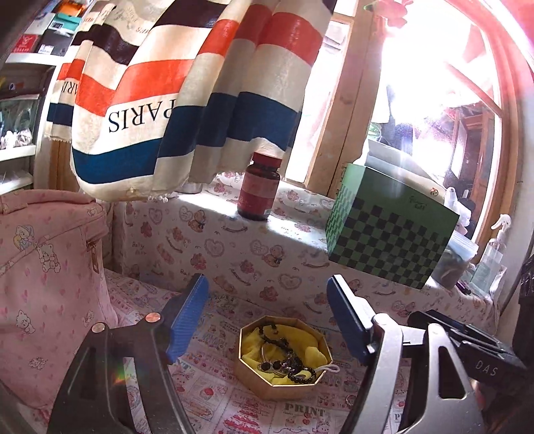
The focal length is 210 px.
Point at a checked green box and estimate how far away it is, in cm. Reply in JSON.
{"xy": [390, 240], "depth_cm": 23.6}
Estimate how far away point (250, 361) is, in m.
0.204
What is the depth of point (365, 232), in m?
0.242
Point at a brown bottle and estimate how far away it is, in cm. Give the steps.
Location: (260, 190)
Opposite edges: (250, 219), (268, 156)
Size in pixels = √((268 − 250)² + (219 − 156)²) = 66 px
Real size ≈ 10.2 cm
Depth = focal length × real size ÷ size in pixels = 210 × 10.2 ÷ 66 = 32.5 cm
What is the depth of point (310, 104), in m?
0.419
